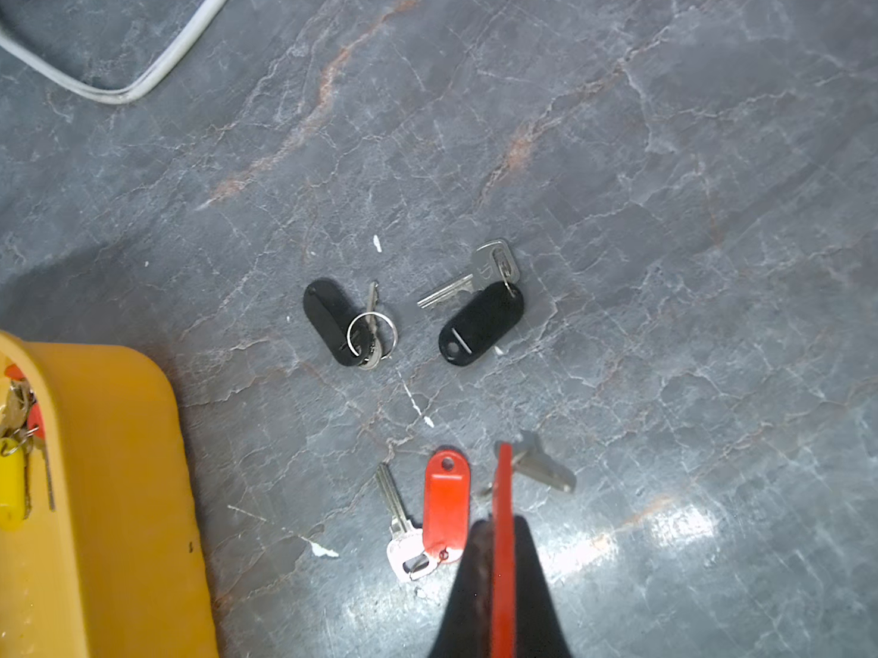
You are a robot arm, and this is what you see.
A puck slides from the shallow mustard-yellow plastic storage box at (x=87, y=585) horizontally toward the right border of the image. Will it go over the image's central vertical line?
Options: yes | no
yes
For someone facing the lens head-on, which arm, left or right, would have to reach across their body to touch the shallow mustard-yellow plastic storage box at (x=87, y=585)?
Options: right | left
left
